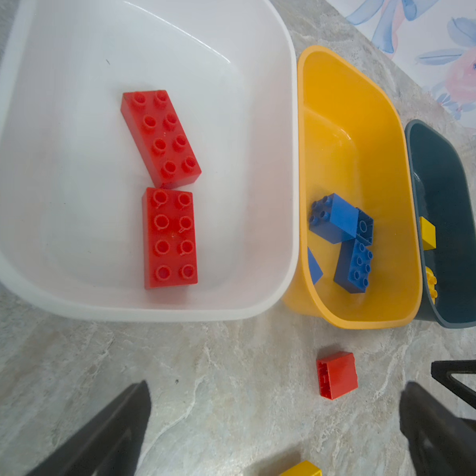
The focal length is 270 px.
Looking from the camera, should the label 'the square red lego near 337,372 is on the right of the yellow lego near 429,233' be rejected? Yes
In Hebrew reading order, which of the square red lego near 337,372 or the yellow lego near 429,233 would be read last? The square red lego
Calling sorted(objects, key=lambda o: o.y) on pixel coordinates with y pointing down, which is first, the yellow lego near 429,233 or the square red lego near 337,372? The yellow lego
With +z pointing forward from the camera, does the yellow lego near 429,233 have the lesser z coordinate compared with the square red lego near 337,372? No
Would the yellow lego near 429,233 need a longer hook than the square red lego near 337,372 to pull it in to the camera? Yes
